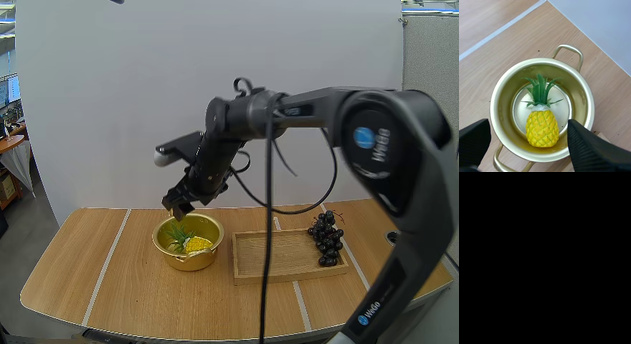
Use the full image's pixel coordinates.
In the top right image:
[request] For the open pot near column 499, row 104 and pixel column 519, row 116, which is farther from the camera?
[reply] pixel column 519, row 116
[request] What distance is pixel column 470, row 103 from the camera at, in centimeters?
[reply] 28.7 centimeters
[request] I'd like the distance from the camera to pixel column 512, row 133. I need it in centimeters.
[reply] 23.2 centimeters
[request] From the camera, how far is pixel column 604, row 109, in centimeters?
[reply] 29.4 centimeters
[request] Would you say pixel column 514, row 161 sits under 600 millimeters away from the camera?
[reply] yes
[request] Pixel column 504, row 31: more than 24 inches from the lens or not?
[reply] no
